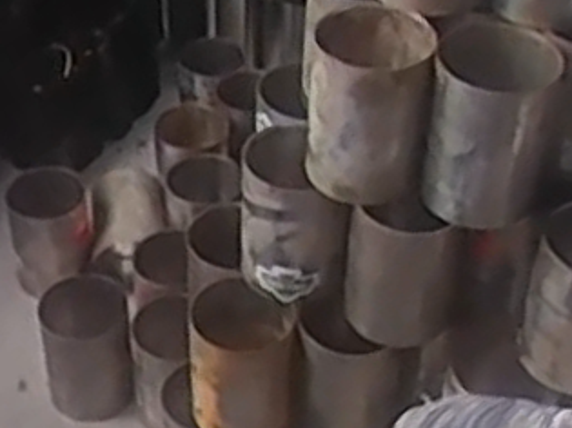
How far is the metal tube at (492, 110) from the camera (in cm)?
86.9
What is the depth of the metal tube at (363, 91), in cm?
89.2
